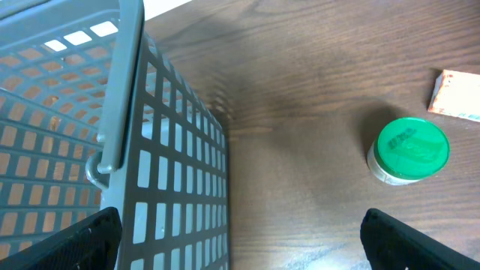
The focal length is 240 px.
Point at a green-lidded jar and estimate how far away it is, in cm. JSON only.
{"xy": [409, 153], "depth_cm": 24.9}
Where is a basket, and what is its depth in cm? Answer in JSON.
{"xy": [106, 116], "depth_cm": 13.3}
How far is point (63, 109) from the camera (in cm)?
35.7
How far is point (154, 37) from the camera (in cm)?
55.1
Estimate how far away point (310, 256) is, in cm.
33.0
